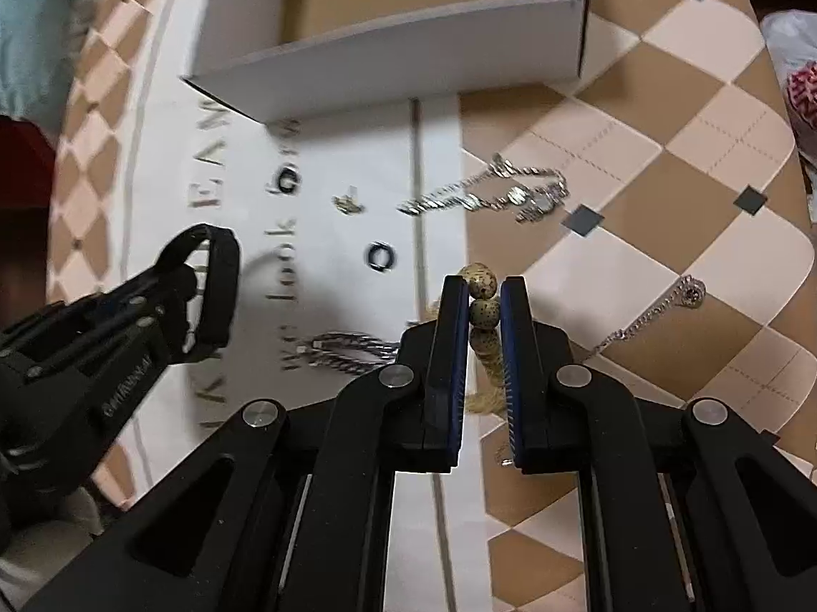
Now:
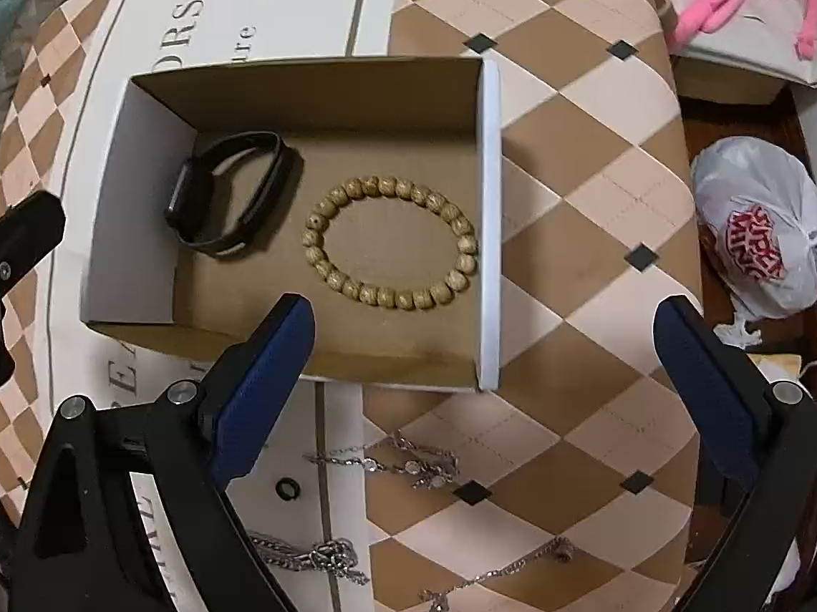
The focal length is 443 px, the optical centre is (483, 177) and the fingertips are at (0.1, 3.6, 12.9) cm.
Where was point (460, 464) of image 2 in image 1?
[566, 183]
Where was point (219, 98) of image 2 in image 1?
out of view
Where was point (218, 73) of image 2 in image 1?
out of view
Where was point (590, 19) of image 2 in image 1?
out of view
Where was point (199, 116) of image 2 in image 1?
out of view
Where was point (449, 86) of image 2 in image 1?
out of view
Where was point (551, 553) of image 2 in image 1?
[679, 295]
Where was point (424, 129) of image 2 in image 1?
out of view
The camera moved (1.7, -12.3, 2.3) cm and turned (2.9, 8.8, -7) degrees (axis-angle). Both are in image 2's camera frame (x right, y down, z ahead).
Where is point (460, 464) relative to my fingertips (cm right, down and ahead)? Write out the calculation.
Same point in image 1: (566, 183)
Lens distortion: too large to triangulate
Estimated depth: about 18.2 cm
Right of the camera: about -1.1 cm
Down from the camera: about 14.0 cm
From the fingertips = (right, down, depth) - fingertips = (-1.1, 14.0, 18.2) - (0.1, 3.6, 12.9) = (-1.2, 10.4, 5.3) cm
Between the fingers? no
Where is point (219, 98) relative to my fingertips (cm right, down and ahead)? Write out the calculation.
Same point in image 1: out of view, so can't triangulate
Estimated depth: about 18.5 cm
Right of the camera: about -12.8 cm
Down from the camera: about -3.8 cm
From the fingertips = (right, down, depth) - fingertips = (-12.8, -3.8, 18.5) - (0.1, 3.6, 12.9) = (-12.9, -7.4, 5.6) cm
Between the fingers? no
